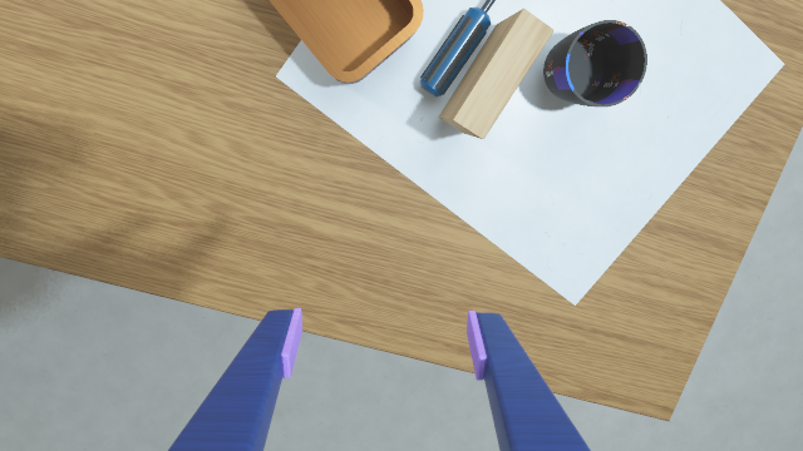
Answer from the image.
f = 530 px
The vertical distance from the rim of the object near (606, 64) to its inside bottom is 57 mm.
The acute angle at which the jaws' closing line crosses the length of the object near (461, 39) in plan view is 56 deg.
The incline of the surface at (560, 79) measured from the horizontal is 88 deg.
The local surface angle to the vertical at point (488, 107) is 90 deg.
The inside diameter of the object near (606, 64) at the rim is 56 mm.
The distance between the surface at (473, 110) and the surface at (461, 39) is 76 mm.
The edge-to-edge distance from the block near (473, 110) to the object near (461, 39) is 4 mm.
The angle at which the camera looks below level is 76 deg.
